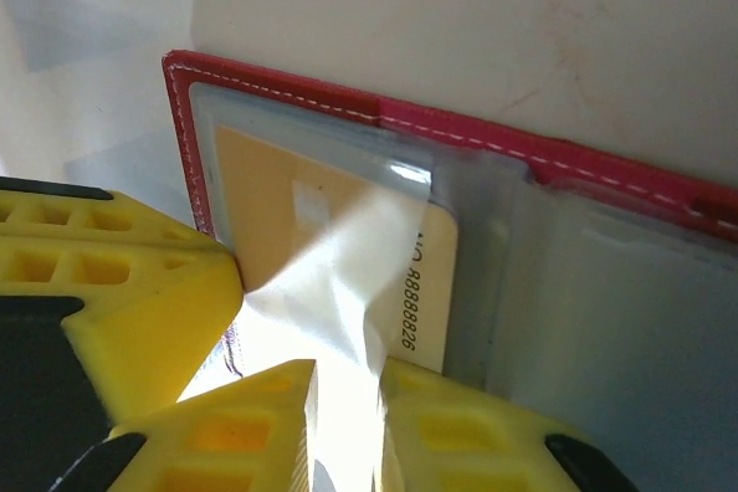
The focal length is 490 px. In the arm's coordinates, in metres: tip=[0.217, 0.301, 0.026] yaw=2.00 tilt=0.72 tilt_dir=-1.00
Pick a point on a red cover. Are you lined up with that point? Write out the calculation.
Red cover: pixel (690, 201)
Where the gripper would land if lowered straight down: (360, 367)
Offset right in the image ~ 0.039 m
Offset up in the image ~ 0.051 m
Image right, in the arm's axes = (cos(yaw), sin(yaw)) = (cos(2.00), sin(2.00)) = (-0.416, 0.909)
Image up, in the arm's axes = (-sin(yaw), cos(yaw)) = (-0.909, -0.416)
Move = offset right * image right + offset up * image up = 0.039 * (-0.416, 0.909) + 0.051 * (-0.909, -0.416) = (-0.063, 0.014) m
Goal = tip + move = (0.217, 0.301) + (-0.063, 0.014) = (0.154, 0.315) m
Distance to move = sqrt((-0.063)**2 + 0.014**2) = 0.065 m
Lined up (within 0.02 m)? 0.065 >= 0.02, so no
